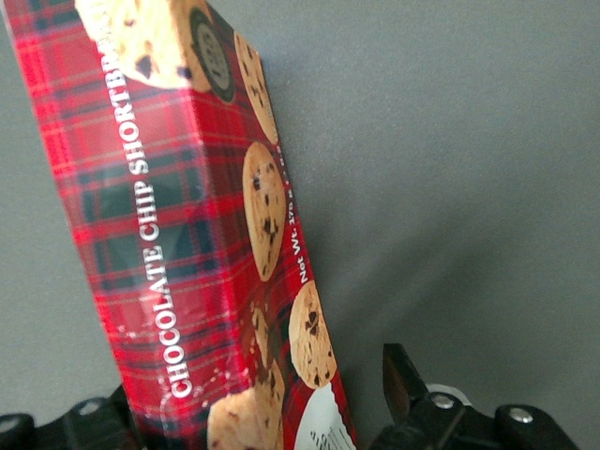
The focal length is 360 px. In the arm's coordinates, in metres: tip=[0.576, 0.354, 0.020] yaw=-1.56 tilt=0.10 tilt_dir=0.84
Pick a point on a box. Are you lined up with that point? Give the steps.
Box: pixel (202, 234)
Going straight down, the gripper lands at: (279, 335)
Offset right in the picture ≈ -0.005 m
Offset up in the picture ≈ 0.059 m
Picture right, in the arm's axes = (cos(yaw), sin(yaw)) = (cos(-1.56), sin(-1.56)) = (0.011, -1.000)
Picture up, in the arm's axes = (-sin(yaw), cos(yaw)) = (1.000, 0.011)
Move = offset right · picture right + offset up · picture up = -0.005 · (0.011, -1.000) + 0.059 · (1.000, 0.011) = (0.059, 0.006) m
Goal = tip + move = (0.576, 0.354) + (0.059, 0.006) = (0.635, 0.360) m
Distance to move = √(0.059² + 0.006²) = 0.059 m
Lined up (within 0.02 m)? 0.059 ≥ 0.02, so no
